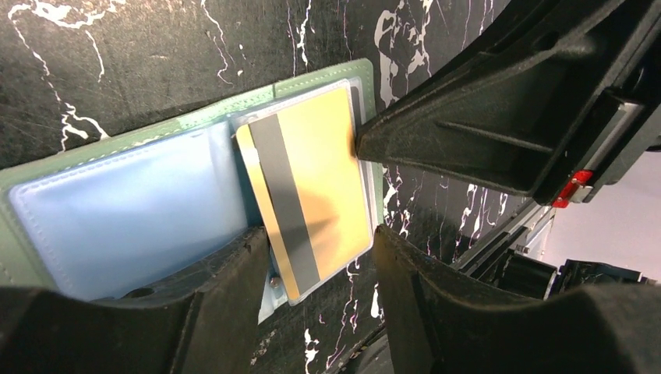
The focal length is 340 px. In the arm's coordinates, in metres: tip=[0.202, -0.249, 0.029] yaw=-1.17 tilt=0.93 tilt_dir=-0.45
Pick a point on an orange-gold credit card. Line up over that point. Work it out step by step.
Orange-gold credit card: pixel (304, 167)
Going straight down, the gripper lands at: (312, 227)
Gap right in the picture ≈ -0.003 m
Gap up in the picture ≈ 0.028 m
Picture right, in the arm's axes = (cos(yaw), sin(yaw)) = (cos(-1.17), sin(-1.17)) = (0.390, -0.921)
Picture up, in the arm's axes = (-sin(yaw), cos(yaw)) = (0.921, 0.390)
Move = gap right * picture right + gap up * picture up = -0.003 * (0.390, -0.921) + 0.028 * (0.921, 0.390) = (0.025, 0.014) m
Goal = tip + move = (0.202, -0.249) + (0.025, 0.014) = (0.227, -0.235) m
Distance to move = sqrt(0.025^2 + 0.014^2) = 0.029 m
Lined up to begin with (within 0.02 m)? 0.029 >= 0.02, so no
